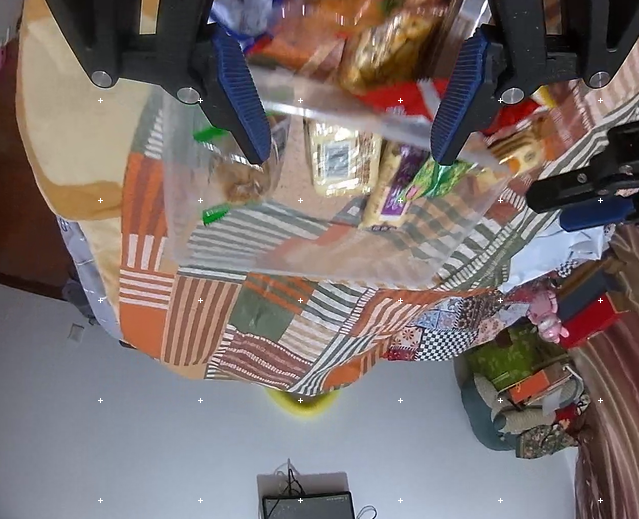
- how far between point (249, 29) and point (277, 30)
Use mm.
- 16 mm
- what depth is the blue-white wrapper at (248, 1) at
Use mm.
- 118 mm
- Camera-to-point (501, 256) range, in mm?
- 386 mm
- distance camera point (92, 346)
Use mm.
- 1311 mm
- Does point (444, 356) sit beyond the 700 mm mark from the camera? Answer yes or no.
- yes
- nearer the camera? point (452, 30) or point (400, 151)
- point (452, 30)
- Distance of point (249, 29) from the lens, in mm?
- 142 mm
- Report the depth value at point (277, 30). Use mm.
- 144 mm
